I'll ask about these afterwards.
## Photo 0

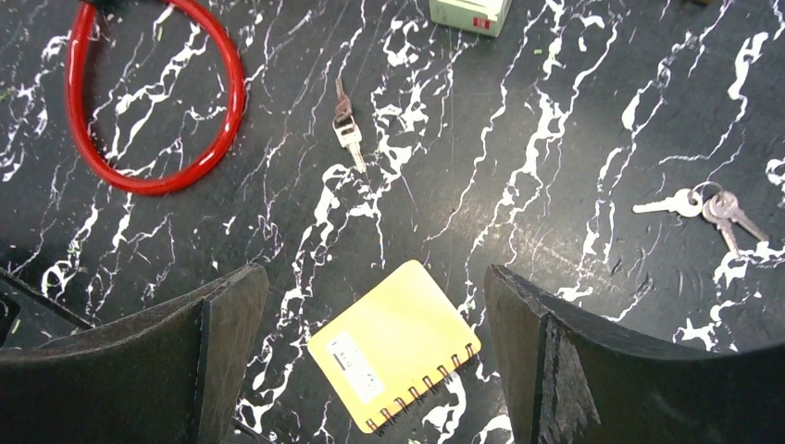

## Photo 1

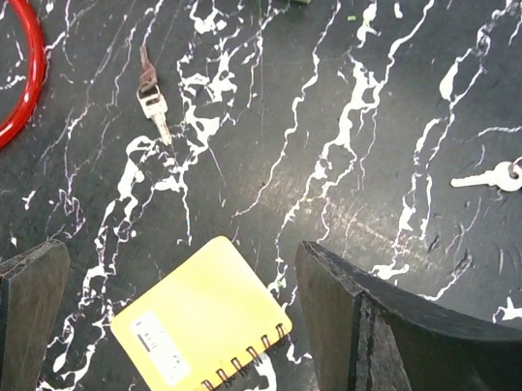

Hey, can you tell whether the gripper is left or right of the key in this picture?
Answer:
left
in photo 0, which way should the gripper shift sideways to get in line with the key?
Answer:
right
